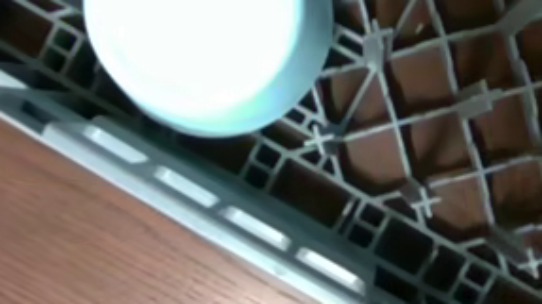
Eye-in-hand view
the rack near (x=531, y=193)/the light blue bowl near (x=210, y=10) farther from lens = rack
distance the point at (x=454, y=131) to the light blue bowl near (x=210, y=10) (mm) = 154
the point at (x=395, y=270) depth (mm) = 339
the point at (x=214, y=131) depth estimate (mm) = 304
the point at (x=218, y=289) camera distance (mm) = 367
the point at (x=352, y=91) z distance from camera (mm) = 344
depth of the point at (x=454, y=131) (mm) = 338
